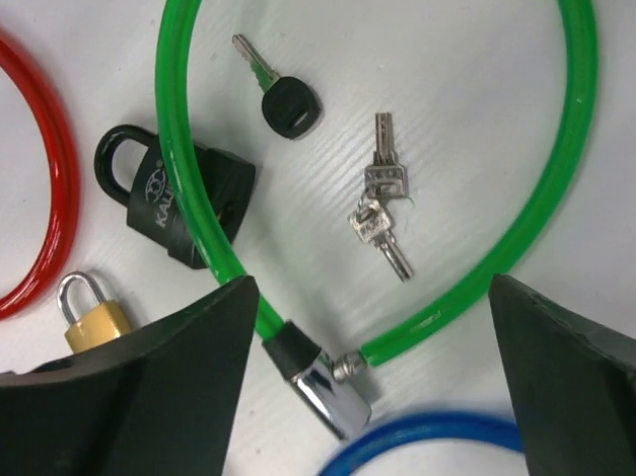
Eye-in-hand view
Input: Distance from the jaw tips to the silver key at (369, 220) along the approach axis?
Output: 5.6 cm.
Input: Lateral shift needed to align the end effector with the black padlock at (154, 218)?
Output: Left: 10.6 cm.
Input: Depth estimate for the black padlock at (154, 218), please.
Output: 21.0 cm.
